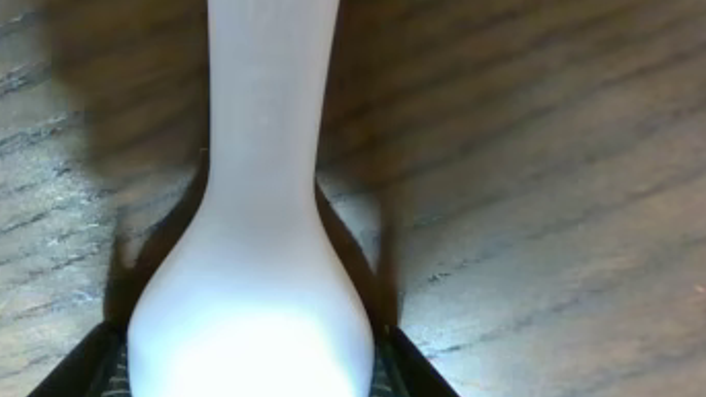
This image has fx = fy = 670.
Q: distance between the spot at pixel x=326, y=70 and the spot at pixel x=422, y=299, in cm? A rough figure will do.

Straight line: 4 centimetres.

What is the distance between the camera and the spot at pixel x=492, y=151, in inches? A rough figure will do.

Depth: 3 inches.

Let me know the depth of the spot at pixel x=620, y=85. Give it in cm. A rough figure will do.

8 centimetres, roughly.

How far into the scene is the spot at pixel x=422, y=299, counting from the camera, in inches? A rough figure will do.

4 inches from the camera.

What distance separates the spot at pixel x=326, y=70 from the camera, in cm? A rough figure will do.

Around 7 centimetres.

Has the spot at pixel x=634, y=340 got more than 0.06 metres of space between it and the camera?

Yes.

